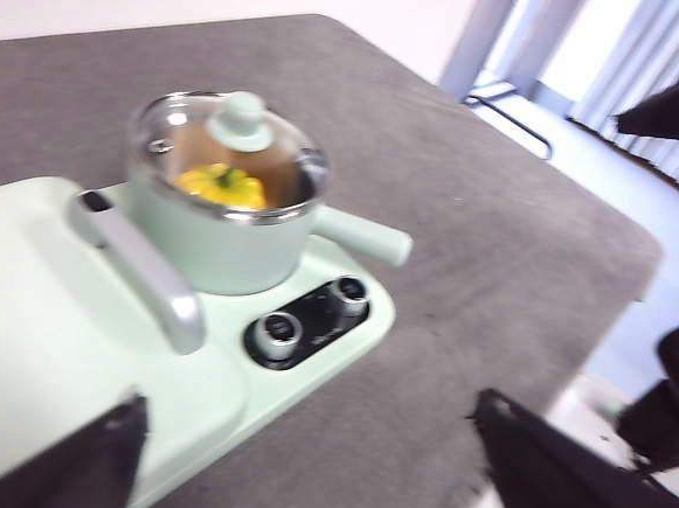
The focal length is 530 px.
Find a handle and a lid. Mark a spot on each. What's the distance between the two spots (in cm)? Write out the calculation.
Handle: at (371, 238), depth ≈ 44.8 cm
Lid: at (217, 151), depth ≈ 43.3 cm
Offset in the image plane ≈ 14.5 cm
Depth offset = 44.8 − 43.3 = 1.5 cm
Total distance = √(offset in the image plane² + depth offset²) = √(14.5² + 1.5²) = 14.6 cm
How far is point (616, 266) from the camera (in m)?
0.752
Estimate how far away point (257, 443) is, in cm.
41.5
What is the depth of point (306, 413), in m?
0.445
